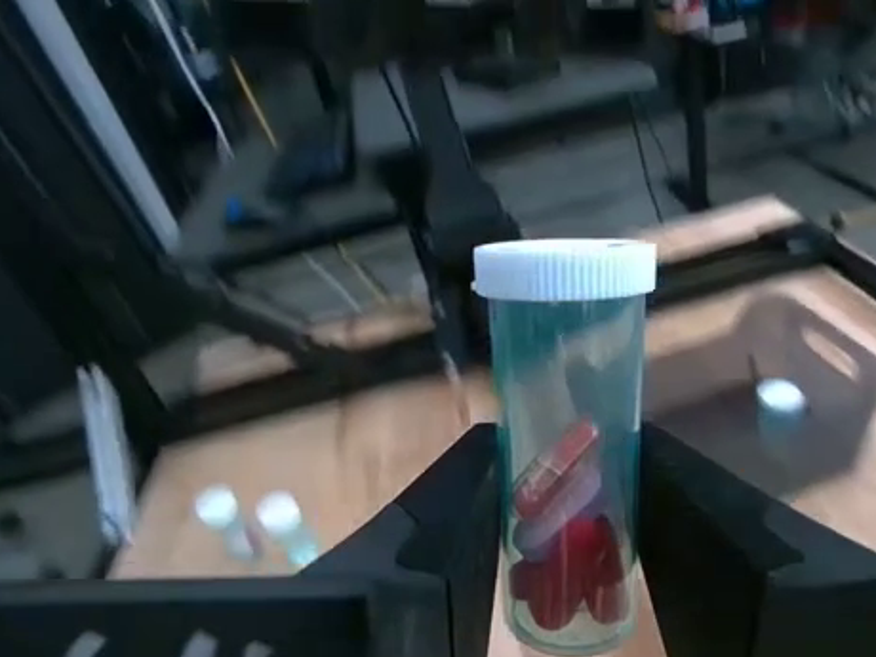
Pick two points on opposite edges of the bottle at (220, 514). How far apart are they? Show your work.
True size ~ 5.9 cm
Opposite edges: (208, 490), (242, 558)
Apparent size = sqrt((242 - 208)**2 + (558 - 490)**2) = 76 px
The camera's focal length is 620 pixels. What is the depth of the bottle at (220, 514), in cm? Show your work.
Depth = focal length * true size / apparent size = 620 * 5.9 / 76 = 48.1 cm
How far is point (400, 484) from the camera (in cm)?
51.3
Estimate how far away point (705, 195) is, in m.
2.686
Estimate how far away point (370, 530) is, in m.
0.068
